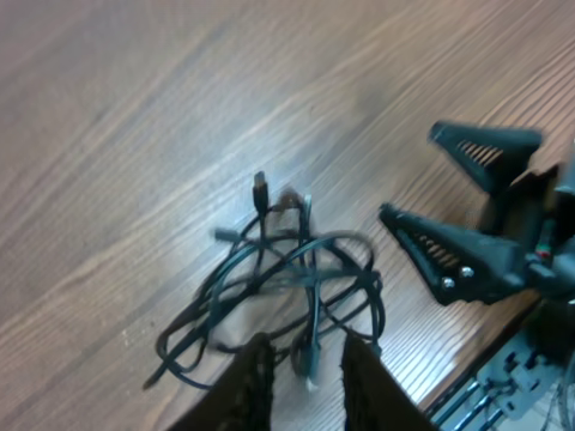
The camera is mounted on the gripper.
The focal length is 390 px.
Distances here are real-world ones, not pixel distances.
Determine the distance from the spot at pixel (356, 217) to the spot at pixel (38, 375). It's about 37.3 cm.
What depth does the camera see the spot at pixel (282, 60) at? Somewhere near 45.4 cm.
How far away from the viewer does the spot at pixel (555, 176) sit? Maybe 26.0 cm.
